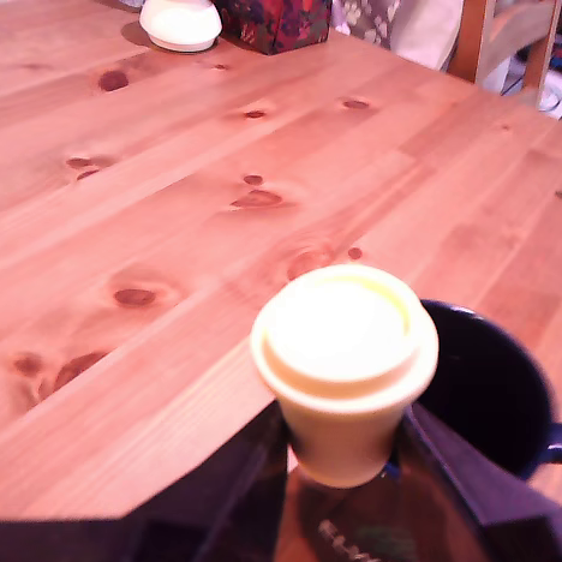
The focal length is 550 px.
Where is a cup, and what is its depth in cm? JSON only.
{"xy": [345, 339], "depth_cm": 10.0}
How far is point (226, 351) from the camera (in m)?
0.303
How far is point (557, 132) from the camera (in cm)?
55.6
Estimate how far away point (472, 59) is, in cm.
63.4
